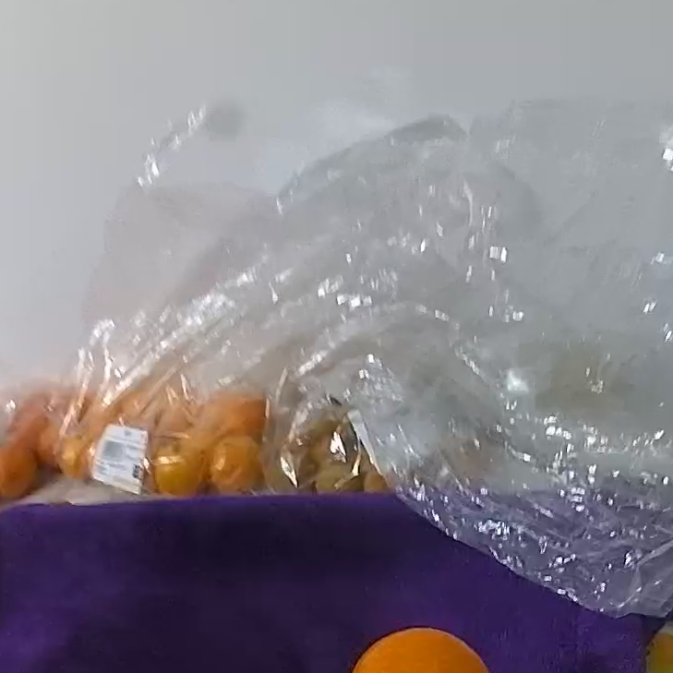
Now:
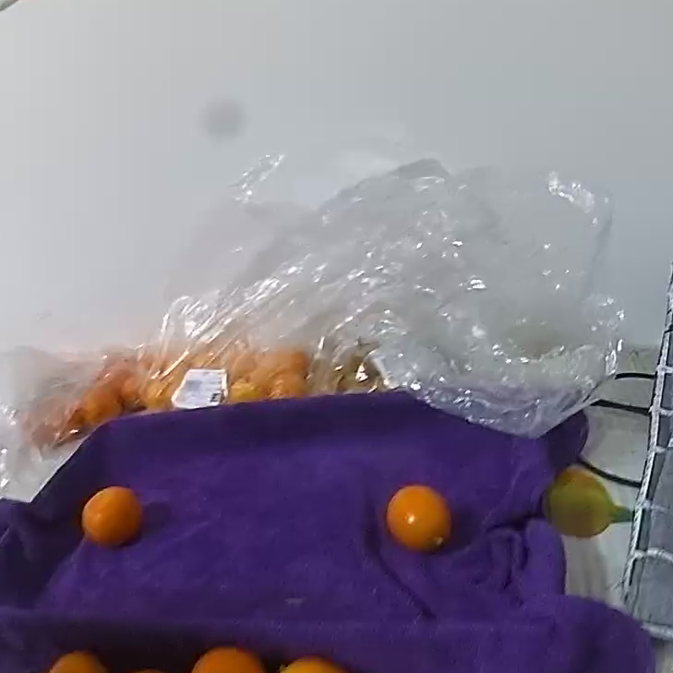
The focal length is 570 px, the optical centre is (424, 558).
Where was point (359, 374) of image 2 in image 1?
[334, 446]
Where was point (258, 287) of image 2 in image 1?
[197, 306]
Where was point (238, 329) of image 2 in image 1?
[170, 367]
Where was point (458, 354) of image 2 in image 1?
[487, 425]
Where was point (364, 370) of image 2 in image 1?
[340, 440]
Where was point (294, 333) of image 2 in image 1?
[244, 374]
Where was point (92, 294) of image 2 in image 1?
[7, 317]
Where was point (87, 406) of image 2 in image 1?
out of view
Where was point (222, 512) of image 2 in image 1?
out of view
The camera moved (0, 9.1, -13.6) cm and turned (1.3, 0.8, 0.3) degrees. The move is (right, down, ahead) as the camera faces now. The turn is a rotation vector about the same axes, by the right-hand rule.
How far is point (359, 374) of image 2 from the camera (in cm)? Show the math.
Same point in image 1: (334, 446)
Lens distortion: too large to triangulate
Depth by eye ~ 40.8 cm
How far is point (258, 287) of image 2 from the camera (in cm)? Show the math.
Same point in image 1: (197, 306)
Lens distortion: too large to triangulate
Depth by eye ~ 44.8 cm
